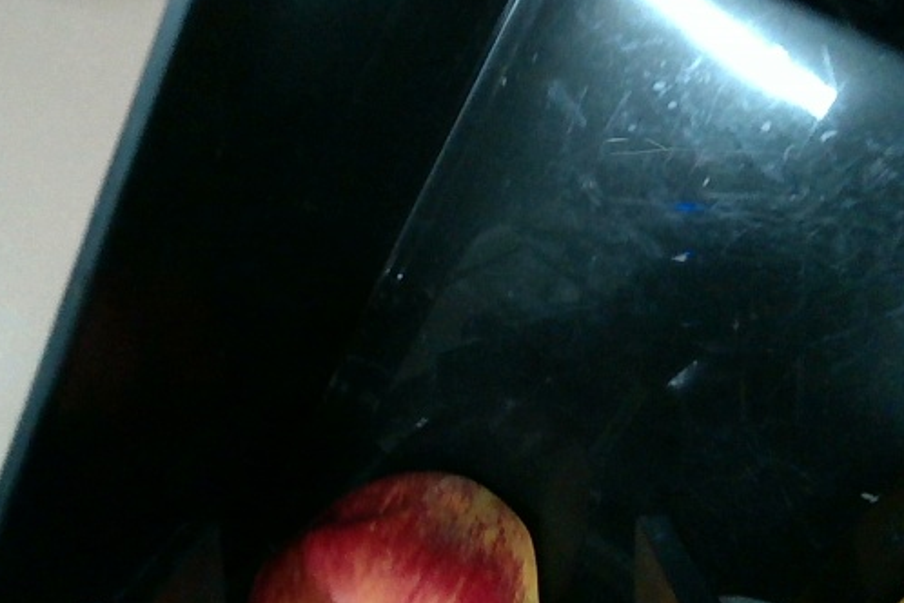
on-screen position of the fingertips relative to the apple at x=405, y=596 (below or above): above
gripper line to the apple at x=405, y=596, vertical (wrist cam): down 0.5 centimeters
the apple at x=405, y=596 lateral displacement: left 0.5 centimeters
